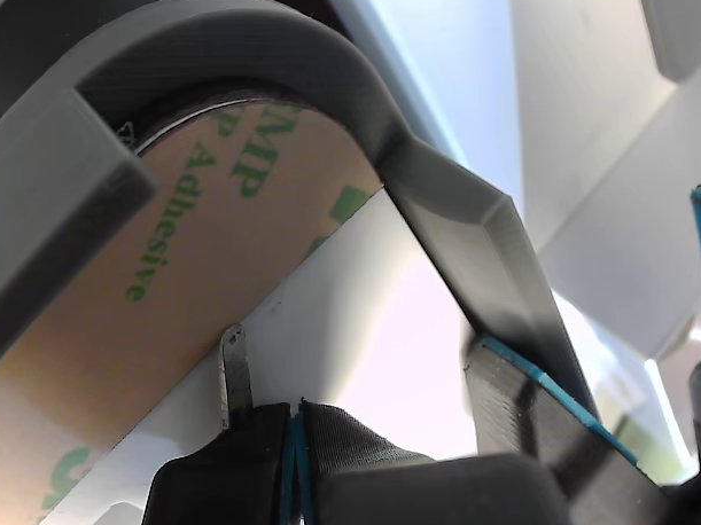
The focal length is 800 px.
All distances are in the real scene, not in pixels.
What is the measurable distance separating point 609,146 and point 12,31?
27.5 centimetres

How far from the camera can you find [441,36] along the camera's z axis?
0.246 meters

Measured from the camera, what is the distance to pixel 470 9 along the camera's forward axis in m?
0.247

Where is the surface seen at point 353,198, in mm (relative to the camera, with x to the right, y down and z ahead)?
(0, -9, 113)

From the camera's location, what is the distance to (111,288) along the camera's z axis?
9.6 cm

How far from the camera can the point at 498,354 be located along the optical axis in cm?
13.9

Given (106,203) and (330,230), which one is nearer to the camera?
(106,203)

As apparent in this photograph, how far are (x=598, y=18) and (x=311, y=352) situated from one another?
0.720ft

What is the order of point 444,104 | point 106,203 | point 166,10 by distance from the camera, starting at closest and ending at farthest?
point 106,203, point 166,10, point 444,104

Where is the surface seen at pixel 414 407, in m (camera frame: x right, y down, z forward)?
(0.012, 0.028, 0.152)

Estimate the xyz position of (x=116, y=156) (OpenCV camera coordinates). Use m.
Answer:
(-0.023, -0.010, 0.073)

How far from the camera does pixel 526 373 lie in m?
0.129

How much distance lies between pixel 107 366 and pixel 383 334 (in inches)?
2.00

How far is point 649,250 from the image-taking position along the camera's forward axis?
31.6 centimetres

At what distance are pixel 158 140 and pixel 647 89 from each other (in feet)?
0.956

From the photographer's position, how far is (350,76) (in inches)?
4.32

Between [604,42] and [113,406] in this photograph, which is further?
[604,42]

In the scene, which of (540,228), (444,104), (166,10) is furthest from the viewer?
(540,228)

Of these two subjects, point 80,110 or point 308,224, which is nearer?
point 80,110

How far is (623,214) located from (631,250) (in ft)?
0.058

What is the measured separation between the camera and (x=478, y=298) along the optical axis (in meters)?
0.136

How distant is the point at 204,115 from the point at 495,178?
0.217 m

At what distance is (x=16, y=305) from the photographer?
7.2 cm
